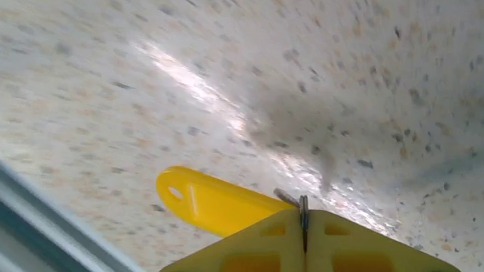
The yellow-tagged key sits 5.4 cm from the gripper's fingertips.
